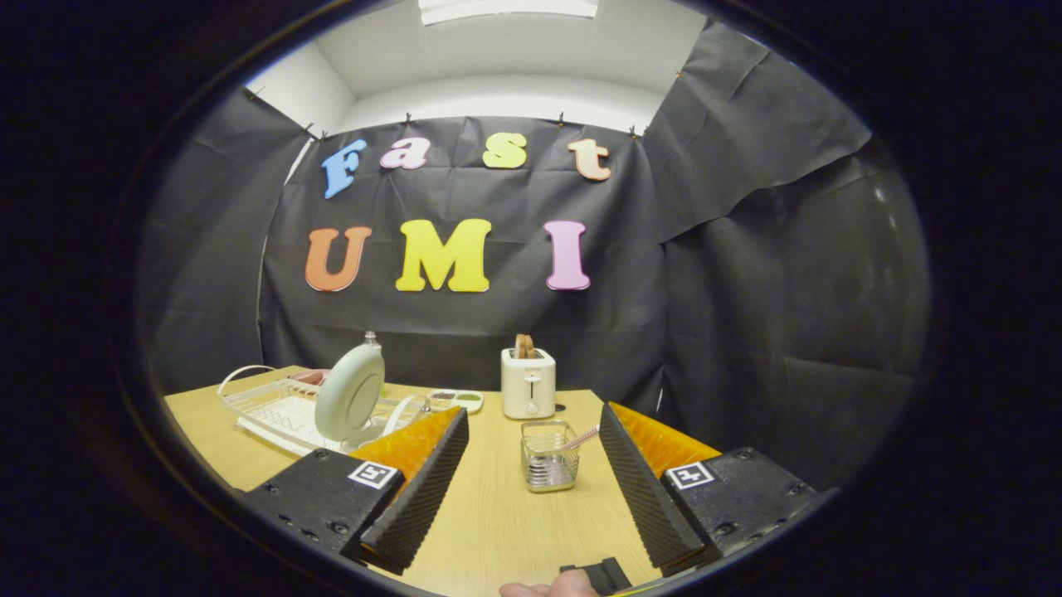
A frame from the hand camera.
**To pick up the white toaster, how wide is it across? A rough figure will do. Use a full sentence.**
The span of the white toaster from edge to edge is 12 centimetres.

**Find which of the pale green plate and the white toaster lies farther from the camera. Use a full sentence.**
Of the pale green plate and the white toaster, the more distant from the viewpoint is the white toaster.

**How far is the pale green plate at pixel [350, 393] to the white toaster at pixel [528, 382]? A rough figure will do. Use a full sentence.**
The real-world distance between the pale green plate and the white toaster is approximately 38 centimetres.

